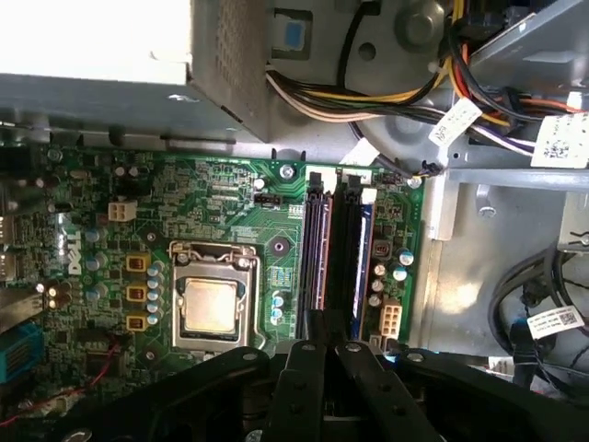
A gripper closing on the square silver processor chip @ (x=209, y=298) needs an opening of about 31 millimetres.
